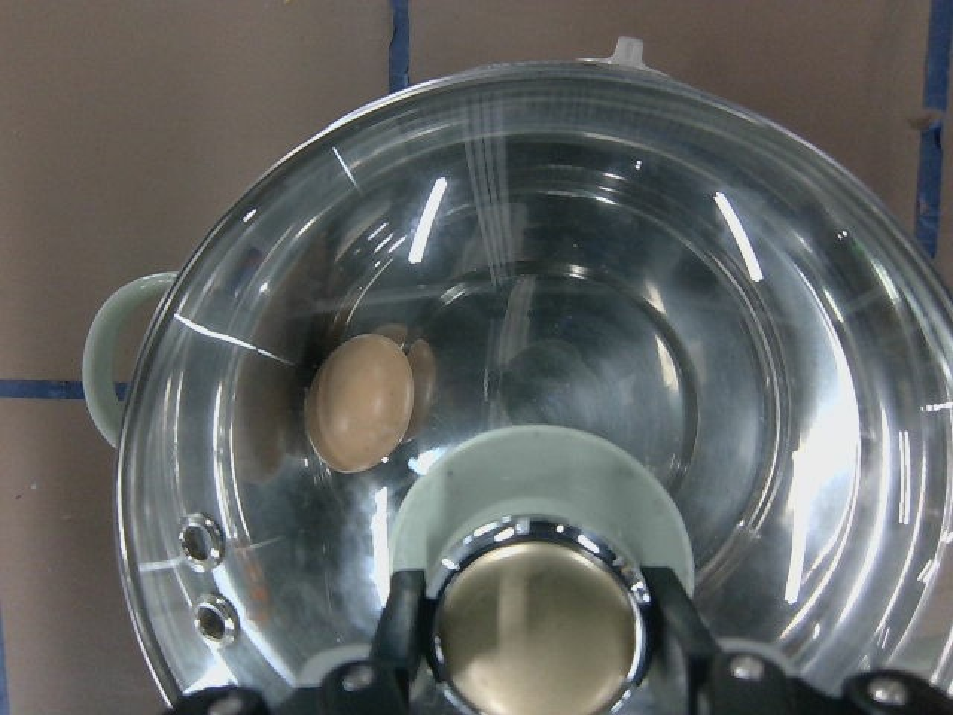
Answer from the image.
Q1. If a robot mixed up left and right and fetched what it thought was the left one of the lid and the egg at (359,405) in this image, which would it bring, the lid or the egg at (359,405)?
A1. the lid

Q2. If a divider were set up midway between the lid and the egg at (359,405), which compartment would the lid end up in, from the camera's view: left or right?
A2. right

